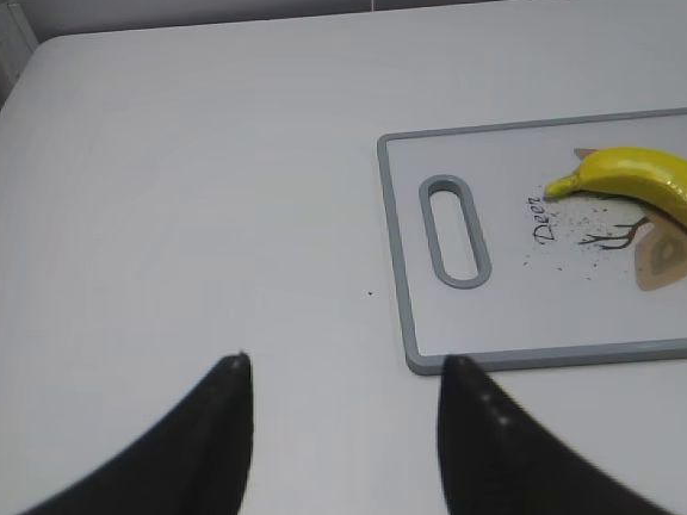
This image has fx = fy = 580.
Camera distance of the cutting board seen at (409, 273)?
Roughly 41.7 centimeters from the viewpoint.
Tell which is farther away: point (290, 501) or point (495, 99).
That's point (495, 99).
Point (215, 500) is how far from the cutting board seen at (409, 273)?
32.6 centimeters or so.
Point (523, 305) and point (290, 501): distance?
Just about 19.1 centimeters.
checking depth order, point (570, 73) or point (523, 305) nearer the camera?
Point (523, 305) is closer.
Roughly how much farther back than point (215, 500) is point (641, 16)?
By about 50.2 centimeters.
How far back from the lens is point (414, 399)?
36.1 centimeters.
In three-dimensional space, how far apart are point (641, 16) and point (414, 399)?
Looks like 48.5 centimeters.
